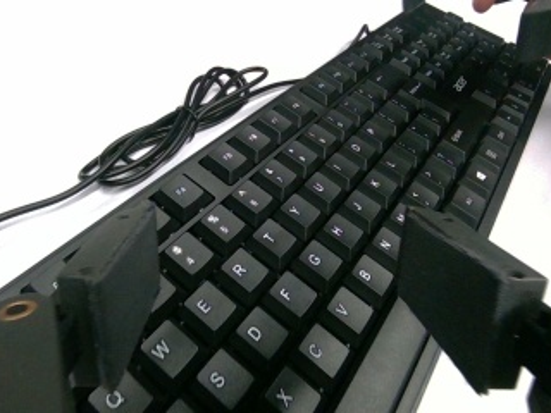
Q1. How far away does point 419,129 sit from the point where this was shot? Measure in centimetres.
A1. 21.9cm

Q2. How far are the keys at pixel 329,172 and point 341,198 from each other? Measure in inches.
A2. 0.6in

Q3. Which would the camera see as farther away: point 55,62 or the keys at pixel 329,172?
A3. point 55,62

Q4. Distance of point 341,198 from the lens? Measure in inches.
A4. 6.9in

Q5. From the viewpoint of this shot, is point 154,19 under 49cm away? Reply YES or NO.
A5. YES

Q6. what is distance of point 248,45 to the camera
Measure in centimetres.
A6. 27.8cm

